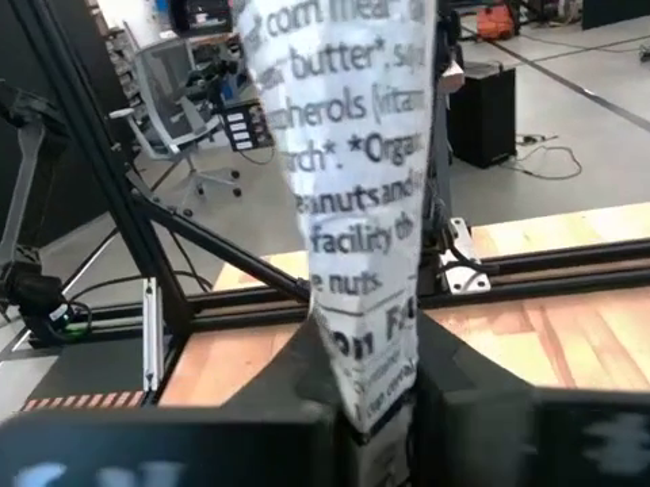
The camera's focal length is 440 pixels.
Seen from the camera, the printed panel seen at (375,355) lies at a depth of 2.4 inches.
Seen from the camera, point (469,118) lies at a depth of 107.6 inches.
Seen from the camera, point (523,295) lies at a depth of 22.8 inches.
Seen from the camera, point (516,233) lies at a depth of 27.5 inches.
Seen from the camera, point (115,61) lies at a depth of 145.4 inches.
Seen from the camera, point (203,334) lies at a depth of 26.1 inches.
